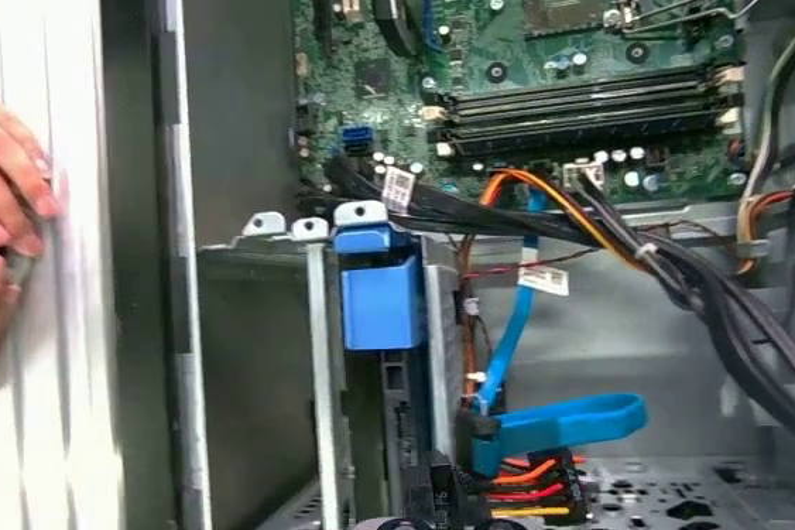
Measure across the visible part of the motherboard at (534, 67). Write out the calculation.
Actual span ≈ 24.4 cm
Edge pixels: (295, 67), (740, 67)
Span in the image = 740 − 295 = 445 px
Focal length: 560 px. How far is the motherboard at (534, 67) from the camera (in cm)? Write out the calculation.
Distance from the camera = focal length × actual span / span in the image = 560 × 24.4 / 445 = 30.7 cm
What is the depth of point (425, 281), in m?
0.190
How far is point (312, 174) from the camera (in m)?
0.336
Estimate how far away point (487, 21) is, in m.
0.318
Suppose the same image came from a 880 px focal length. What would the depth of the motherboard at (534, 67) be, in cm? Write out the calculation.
Distance from the camera = focal length × actual span / span in the image = 880 × 24.4 / 445 = 48.3 cm
